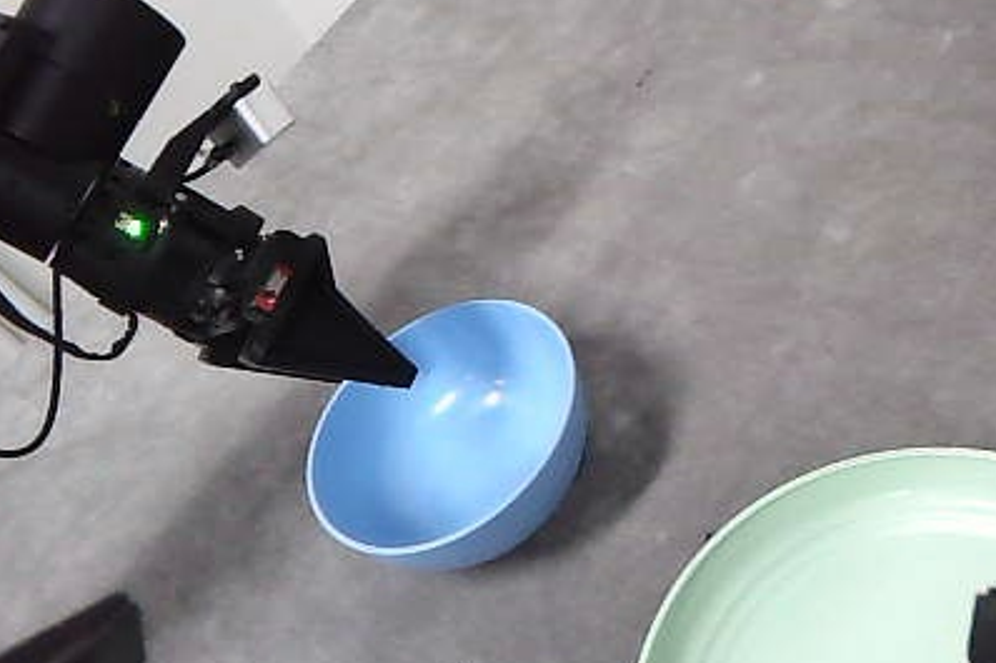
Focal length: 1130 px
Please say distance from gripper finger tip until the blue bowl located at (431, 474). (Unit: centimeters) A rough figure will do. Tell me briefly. Estimated at 42cm.
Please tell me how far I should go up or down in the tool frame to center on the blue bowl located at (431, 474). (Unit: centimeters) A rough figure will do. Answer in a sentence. Go 17cm down.
